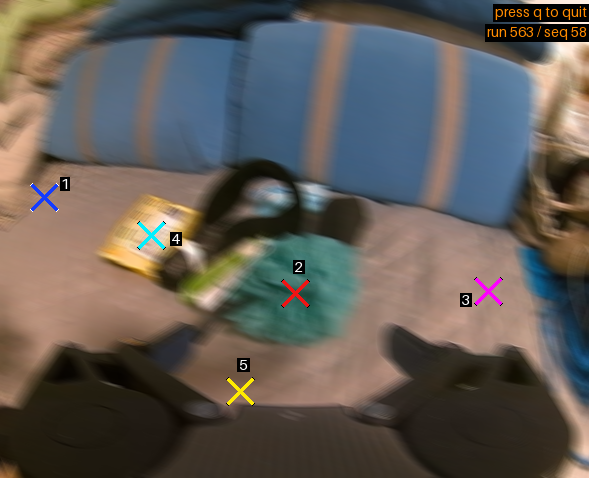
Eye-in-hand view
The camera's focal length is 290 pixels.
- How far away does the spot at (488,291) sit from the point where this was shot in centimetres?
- 34.0 centimetres
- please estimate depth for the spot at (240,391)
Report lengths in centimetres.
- 23.6 centimetres
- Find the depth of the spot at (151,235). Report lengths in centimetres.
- 35.9 centimetres
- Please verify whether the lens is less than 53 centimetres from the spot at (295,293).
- yes
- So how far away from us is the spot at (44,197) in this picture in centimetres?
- 52.1 centimetres
